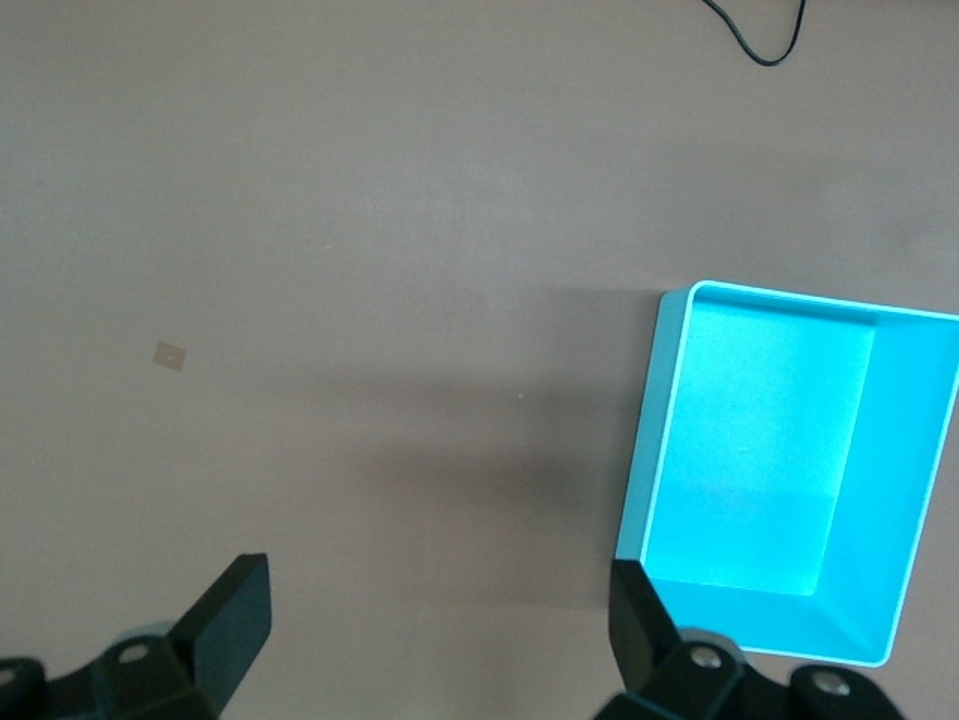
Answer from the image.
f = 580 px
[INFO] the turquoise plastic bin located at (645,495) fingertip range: 398 mm
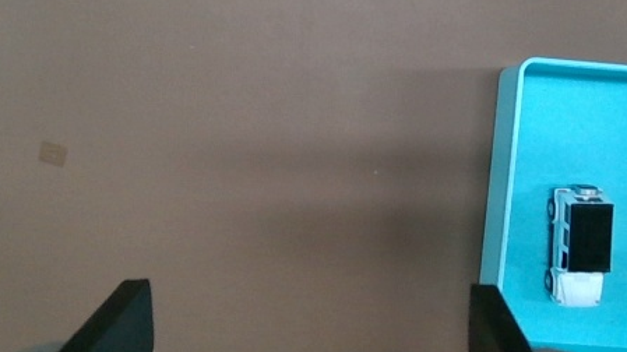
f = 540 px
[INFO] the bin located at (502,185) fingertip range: 387 mm
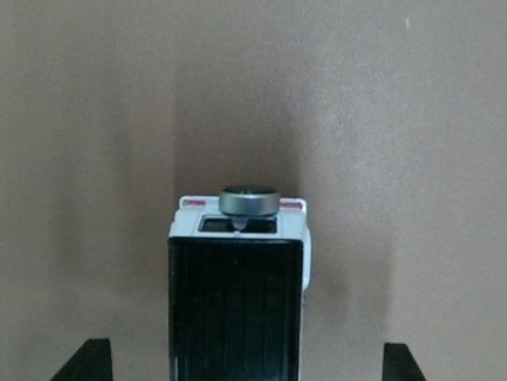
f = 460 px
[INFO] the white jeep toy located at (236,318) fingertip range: 34 mm
